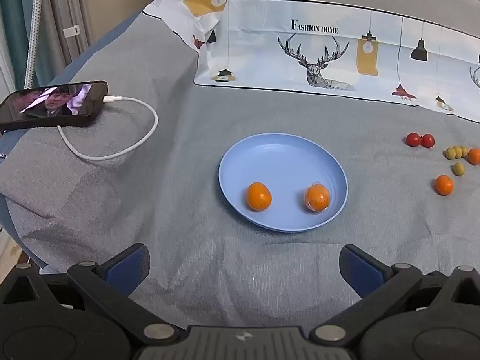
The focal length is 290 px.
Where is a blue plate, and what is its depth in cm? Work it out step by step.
Pixel: (286, 162)
Edge pixels: (219, 166), (346, 198)
Apparent size = sqrt((346 - 219)^2 + (198 - 166)^2) = 131 px
True size: about 19.5 cm
Distance = focal length * true size / apparent size = 290 * 19.5 / 131 = 43.2 cm
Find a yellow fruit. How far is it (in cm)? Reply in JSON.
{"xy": [458, 168], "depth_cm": 48.3}
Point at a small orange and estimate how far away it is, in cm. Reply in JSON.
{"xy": [443, 182], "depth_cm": 44.3}
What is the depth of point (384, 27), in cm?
64.9
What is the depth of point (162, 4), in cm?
53.5
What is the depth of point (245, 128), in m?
0.544
